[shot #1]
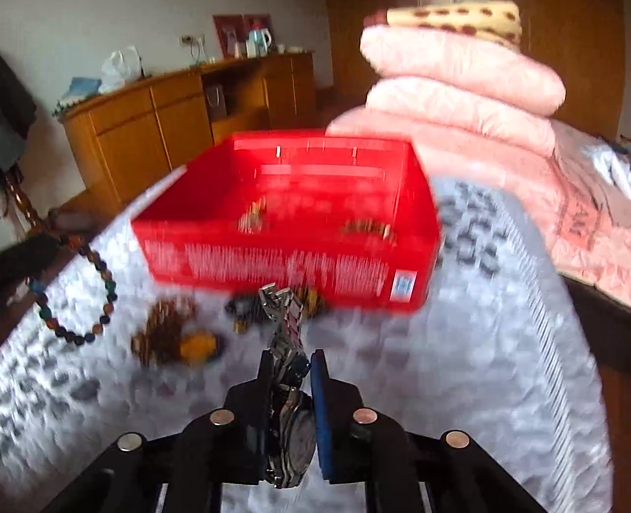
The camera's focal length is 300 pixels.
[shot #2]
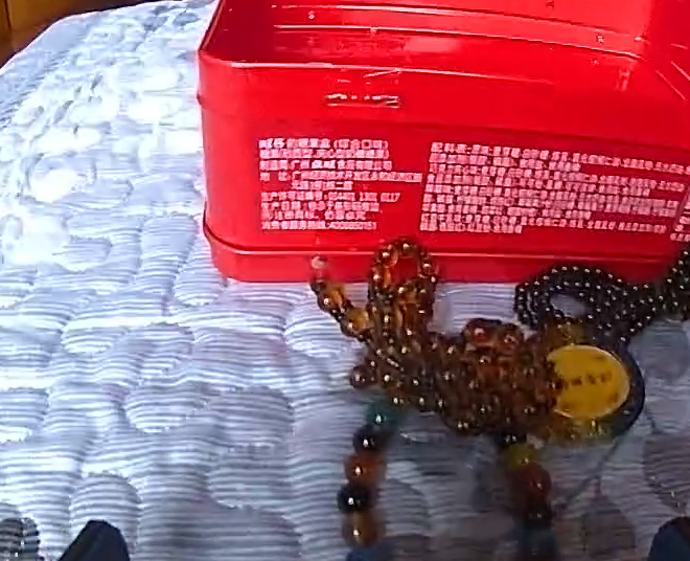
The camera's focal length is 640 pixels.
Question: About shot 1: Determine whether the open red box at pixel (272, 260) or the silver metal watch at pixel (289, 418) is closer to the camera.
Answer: The silver metal watch.

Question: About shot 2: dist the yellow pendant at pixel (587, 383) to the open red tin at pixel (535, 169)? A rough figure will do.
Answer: About 6 cm, straight-line.

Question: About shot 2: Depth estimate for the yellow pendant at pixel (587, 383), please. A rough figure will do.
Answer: About 16 cm from the camera.

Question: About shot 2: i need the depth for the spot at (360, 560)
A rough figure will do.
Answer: About 12 cm.

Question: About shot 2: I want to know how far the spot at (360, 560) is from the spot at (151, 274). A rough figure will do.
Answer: I'd say 11 cm.

